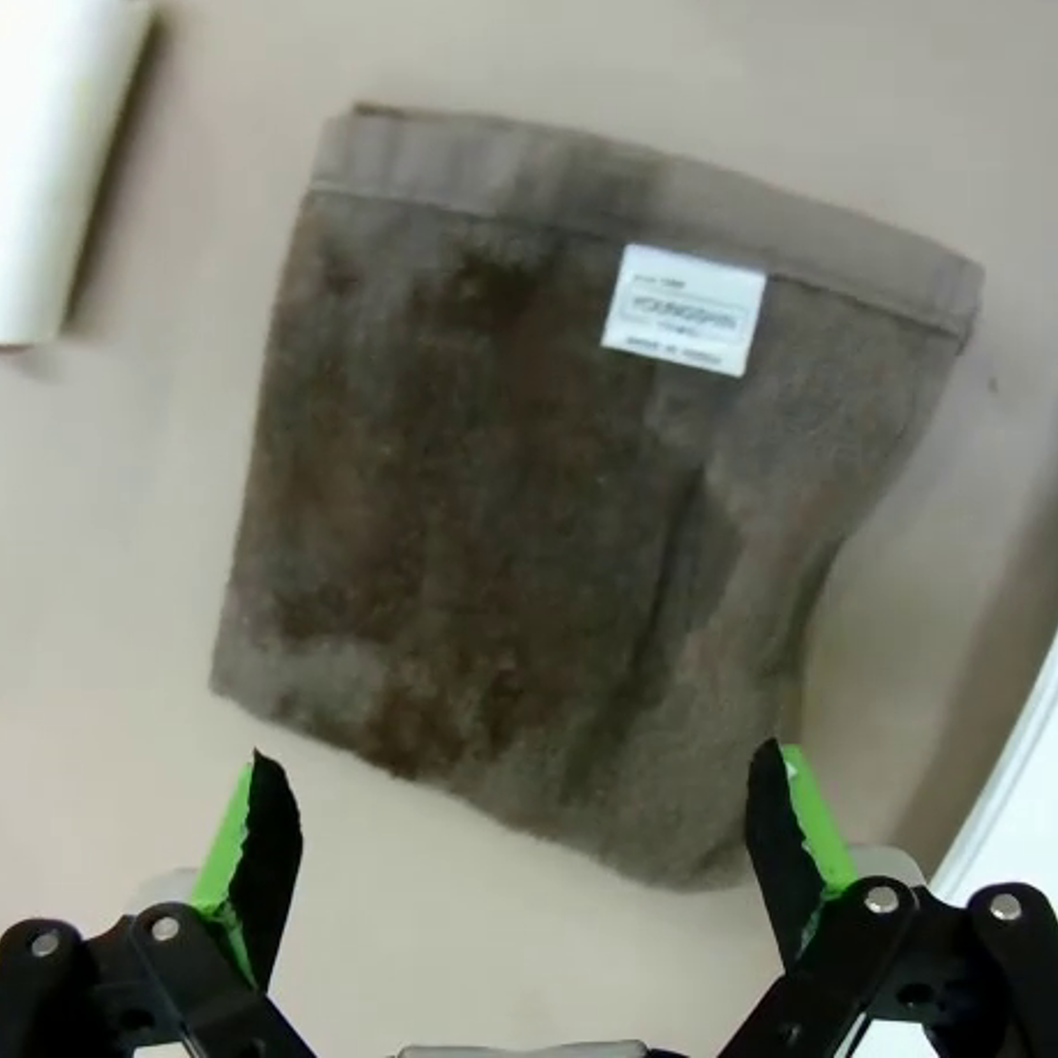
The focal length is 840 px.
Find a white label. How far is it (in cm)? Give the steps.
Pixel: (682, 310)
Opposite edges: (613, 293), (757, 327)
Size in pixels = √((757 − 613)² + (327 − 293)²) = 148 px
True size ≈ 3.2 cm
Distance from the camera = focal length × true size / size in pixels = 840 × 3.2 / 148 = 18.2 cm
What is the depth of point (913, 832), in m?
0.189
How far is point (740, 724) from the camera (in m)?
0.185
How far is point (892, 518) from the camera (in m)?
0.182
